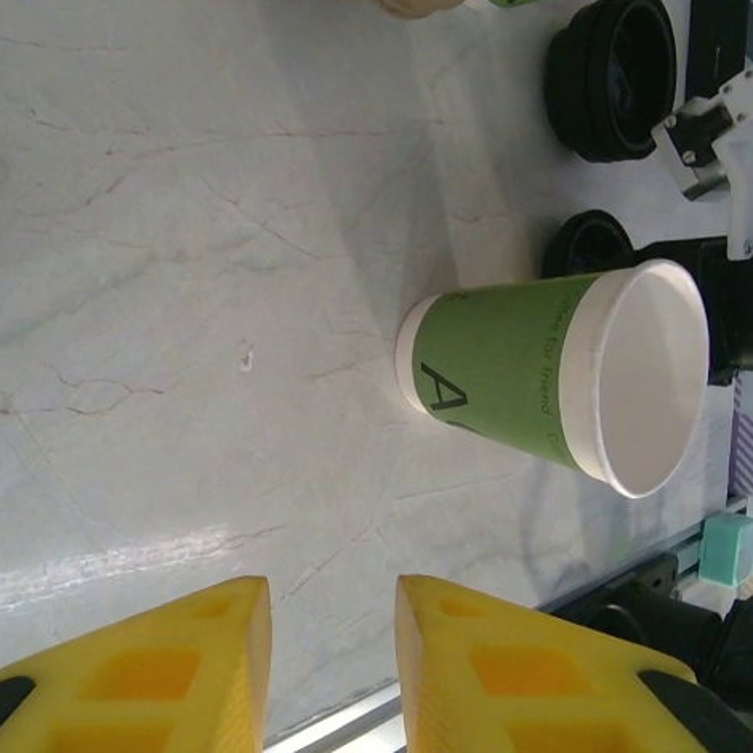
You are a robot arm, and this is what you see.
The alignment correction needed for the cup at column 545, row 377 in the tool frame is 0.081 m to the right and 0.032 m down.
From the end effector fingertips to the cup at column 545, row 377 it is 0.165 m.
